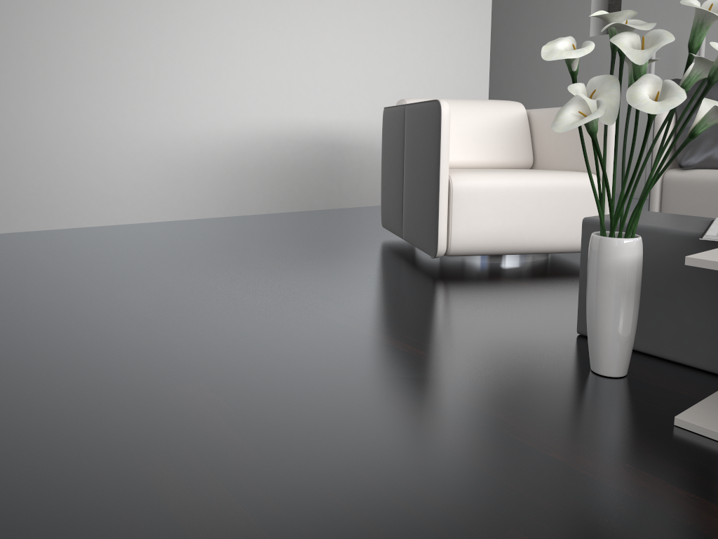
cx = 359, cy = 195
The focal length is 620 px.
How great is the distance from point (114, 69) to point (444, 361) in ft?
8.83

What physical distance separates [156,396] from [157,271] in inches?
45.1

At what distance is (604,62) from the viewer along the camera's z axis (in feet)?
19.1

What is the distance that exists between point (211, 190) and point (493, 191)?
78.3 inches

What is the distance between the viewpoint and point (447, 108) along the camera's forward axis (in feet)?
7.58

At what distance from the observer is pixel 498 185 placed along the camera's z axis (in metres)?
2.38

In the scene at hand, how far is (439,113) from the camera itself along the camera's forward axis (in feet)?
7.59

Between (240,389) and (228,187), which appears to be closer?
(240,389)

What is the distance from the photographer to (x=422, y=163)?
2.49 meters

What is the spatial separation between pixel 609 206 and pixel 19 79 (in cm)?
294

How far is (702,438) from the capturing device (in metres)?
1.09

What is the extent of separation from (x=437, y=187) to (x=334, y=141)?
203 cm

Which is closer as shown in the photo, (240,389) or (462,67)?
(240,389)

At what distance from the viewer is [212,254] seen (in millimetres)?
2659

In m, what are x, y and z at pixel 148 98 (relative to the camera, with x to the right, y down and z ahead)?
(-1.19, -0.55, 3.49)

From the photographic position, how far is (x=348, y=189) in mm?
4382

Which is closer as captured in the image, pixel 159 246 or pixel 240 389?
pixel 240 389

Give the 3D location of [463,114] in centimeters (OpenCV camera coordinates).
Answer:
(51, -39, 298)

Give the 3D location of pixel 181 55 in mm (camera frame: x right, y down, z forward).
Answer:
(-1029, -814, 3588)

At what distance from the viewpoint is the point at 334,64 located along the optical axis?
4.22 meters

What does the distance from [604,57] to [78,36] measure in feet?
15.1

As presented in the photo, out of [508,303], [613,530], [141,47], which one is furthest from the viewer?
[141,47]

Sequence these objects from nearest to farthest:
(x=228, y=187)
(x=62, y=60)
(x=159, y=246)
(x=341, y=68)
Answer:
(x=159, y=246), (x=62, y=60), (x=228, y=187), (x=341, y=68)
